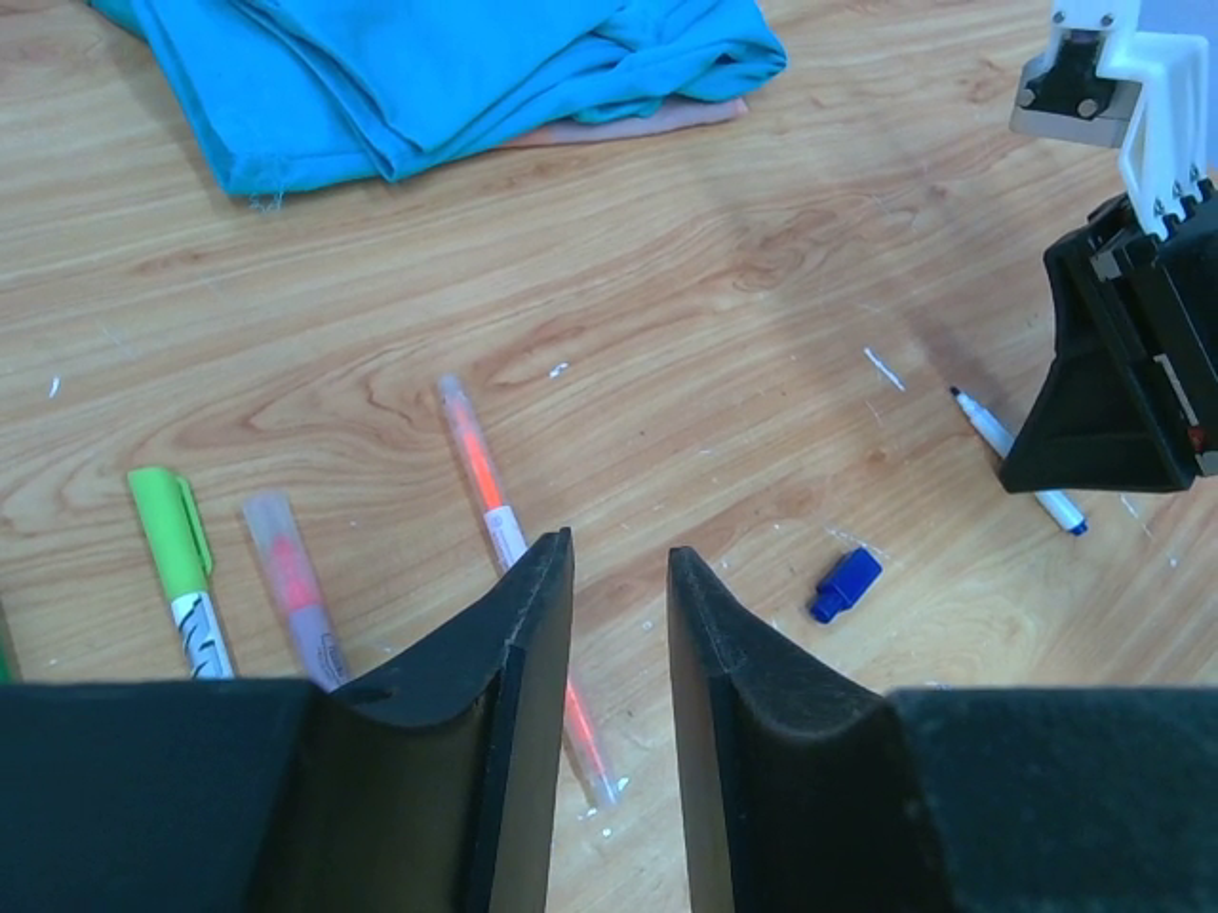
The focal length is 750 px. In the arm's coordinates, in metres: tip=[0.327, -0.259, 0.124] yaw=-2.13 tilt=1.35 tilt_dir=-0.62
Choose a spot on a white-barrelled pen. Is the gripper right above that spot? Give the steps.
White-barrelled pen: pixel (1055, 503)
Going straight down, the gripper lands at: (520, 661)
Error right in the picture ≈ 0.238 m
Error up in the picture ≈ 0.091 m
Picture right, in the arm's axes = (cos(yaw), sin(yaw)) = (cos(-2.13), sin(-2.13)) = (-0.531, -0.848)
Picture up, in the arm's axes = (-sin(yaw), cos(yaw)) = (0.848, -0.531)
Move = error right · picture right + error up · picture up = 0.238 · (-0.531, -0.848) + 0.091 · (0.848, -0.531) = (-0.049, -0.250) m
New position = tip + move = (0.327, -0.259) + (-0.049, -0.250) = (0.278, -0.509) m
Length of the move = √((-0.049)² + (-0.250)²) = 0.255 m
Lined up (within 0.02 m)? 0.255 ≥ 0.02, so no
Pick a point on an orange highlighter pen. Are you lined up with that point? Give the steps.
Orange highlighter pen: pixel (505, 531)
Going straight down, the gripper lands at: (520, 661)
Error right in the picture ≈ -0.010 m
Error up in the picture ≈ 0.041 m
Picture right, in the arm's axes = (cos(yaw), sin(yaw)) = (cos(-2.13), sin(-2.13)) = (-0.531, -0.848)
Picture up, in the arm's axes = (-sin(yaw), cos(yaw)) = (0.848, -0.531)
Move = error right · picture right + error up · picture up = -0.010 · (-0.531, -0.848) + 0.041 · (0.848, -0.531) = (0.040, -0.013) m
New position = tip + move = (0.327, -0.259) + (0.040, -0.013) = (0.367, -0.272) m
Length of the move = √(0.040² + (-0.013)²) = 0.042 m
Lined up (within 0.02 m)? 0.042 ≥ 0.02, so no
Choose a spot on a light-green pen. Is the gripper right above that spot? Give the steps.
Light-green pen: pixel (162, 495)
Going straight down, the gripper lands at: (520, 661)
Error right in the picture ≈ -0.114 m
Error up in the picture ≈ 0.036 m
Picture right, in the arm's axes = (cos(yaw), sin(yaw)) = (cos(-2.13), sin(-2.13)) = (-0.531, -0.848)
Picture up, in the arm's axes = (-sin(yaw), cos(yaw)) = (0.848, -0.531)
Move = error right · picture right + error up · picture up = -0.114 · (-0.531, -0.848) + 0.036 · (0.848, -0.531) = (0.091, 0.078) m
New position = tip + move = (0.327, -0.259) + (0.091, 0.078) = (0.418, -0.181) m
Length of the move = √(0.091² + 0.078²) = 0.120 m
Lined up (within 0.02 m)? 0.120 ≥ 0.02, so no
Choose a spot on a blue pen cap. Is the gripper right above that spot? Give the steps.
Blue pen cap: pixel (857, 571)
Going straight down, the gripper lands at: (520, 661)
Error right in the picture ≈ 0.124 m
Error up in the picture ≈ 0.042 m
Picture right, in the arm's axes = (cos(yaw), sin(yaw)) = (cos(-2.13), sin(-2.13)) = (-0.531, -0.848)
Picture up, in the arm's axes = (-sin(yaw), cos(yaw)) = (0.848, -0.531)
Move = error right · picture right + error up · picture up = 0.124 · (-0.531, -0.848) + 0.042 · (0.848, -0.531) = (-0.030, -0.127) m
New position = tip + move = (0.327, -0.259) + (-0.030, -0.127) = (0.297, -0.386) m
Length of the move = √((-0.030)² + (-0.127)²) = 0.130 m
Lined up (within 0.02 m)? 0.130 ≥ 0.02, so no
